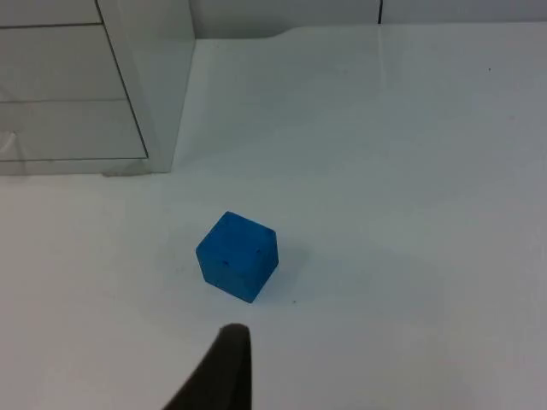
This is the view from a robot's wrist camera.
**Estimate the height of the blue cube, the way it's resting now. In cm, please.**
5.0

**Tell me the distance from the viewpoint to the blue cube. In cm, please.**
41.9

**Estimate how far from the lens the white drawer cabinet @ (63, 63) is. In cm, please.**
45.5

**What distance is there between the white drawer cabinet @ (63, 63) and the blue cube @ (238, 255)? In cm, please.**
22.8

